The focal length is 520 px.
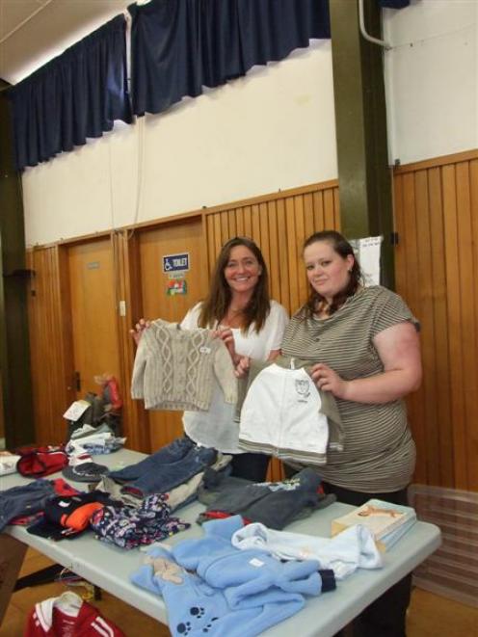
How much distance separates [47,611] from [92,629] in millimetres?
217

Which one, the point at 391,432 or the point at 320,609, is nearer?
the point at 320,609

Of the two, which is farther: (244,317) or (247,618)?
(244,317)

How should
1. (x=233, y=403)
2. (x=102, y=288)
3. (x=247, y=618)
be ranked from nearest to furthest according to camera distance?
(x=247, y=618), (x=233, y=403), (x=102, y=288)

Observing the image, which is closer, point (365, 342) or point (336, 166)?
point (365, 342)

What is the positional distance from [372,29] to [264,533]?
2.64 meters

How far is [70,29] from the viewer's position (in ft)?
15.0

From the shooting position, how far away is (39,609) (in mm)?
2006

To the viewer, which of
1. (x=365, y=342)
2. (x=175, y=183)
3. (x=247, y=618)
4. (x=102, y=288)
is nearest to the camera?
(x=247, y=618)

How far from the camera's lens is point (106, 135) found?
470 centimetres

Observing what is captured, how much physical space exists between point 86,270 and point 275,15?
2934mm

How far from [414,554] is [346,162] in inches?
80.8

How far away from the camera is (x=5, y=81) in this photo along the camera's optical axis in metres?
5.53

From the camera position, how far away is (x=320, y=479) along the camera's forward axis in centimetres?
177

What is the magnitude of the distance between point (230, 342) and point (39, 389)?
4.23 m

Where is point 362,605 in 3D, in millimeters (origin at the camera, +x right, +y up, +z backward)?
(292, -677, -1225)

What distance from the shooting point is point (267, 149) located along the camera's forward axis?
3.49 meters

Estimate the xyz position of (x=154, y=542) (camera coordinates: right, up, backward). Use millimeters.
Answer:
(-250, -664, -1541)

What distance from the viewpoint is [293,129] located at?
131 inches

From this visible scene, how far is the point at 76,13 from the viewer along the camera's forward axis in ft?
14.1

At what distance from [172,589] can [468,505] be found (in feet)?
6.57

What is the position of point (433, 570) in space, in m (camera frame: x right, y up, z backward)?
(1.01, -1.31, -2.71)

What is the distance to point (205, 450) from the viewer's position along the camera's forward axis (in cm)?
205
